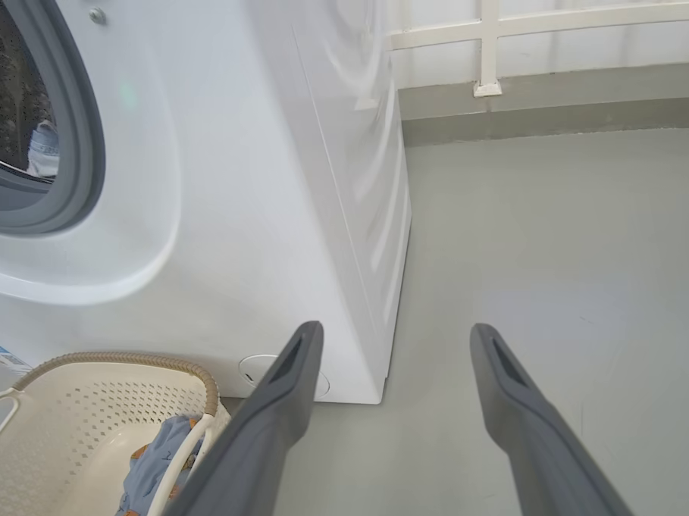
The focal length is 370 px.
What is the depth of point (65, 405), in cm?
46.7
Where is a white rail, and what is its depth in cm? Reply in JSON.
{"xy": [483, 46], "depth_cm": 86.6}
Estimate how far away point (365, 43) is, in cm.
38.1
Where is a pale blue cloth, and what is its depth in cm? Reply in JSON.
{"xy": [42, 148], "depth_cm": 36.9}
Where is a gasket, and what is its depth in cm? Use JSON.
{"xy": [78, 152], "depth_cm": 26.8}
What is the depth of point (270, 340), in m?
0.381
